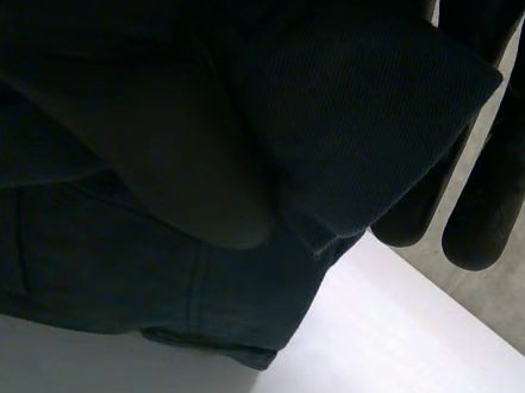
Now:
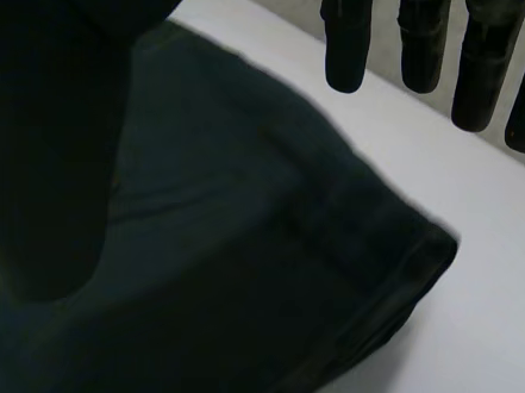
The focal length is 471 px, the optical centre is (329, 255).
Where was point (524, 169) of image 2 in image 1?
out of view
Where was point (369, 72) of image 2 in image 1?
[498, 336]
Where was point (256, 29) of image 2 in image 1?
[390, 278]
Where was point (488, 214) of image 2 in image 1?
out of view
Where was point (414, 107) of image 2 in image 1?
out of view
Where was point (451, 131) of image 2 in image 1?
out of view
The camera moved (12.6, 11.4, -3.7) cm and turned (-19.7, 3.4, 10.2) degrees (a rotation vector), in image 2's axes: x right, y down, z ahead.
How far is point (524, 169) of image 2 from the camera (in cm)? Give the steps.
Same point in image 1: out of view, so can't triangulate
Depth ≈ 61.5 cm
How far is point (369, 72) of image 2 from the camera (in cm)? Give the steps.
Same point in image 1: (498, 336)
Lens distortion: small
With the camera's turn undone = (498, 336) rotated by (19.7, -3.4, -10.2) degrees = (466, 145)
Parallax in x = 466 - 369 = 97 px
Pixels from centre = 466 - 329 = 137 px
Depth = (focal length × move right - pixels from centre × move ahead) / parallax = (471 × 12.6 - 137 × (-3.7)) / 97 = (5934.6 - (-506.9)) / 97 = 6441.5 / 97 = 66.4 cm
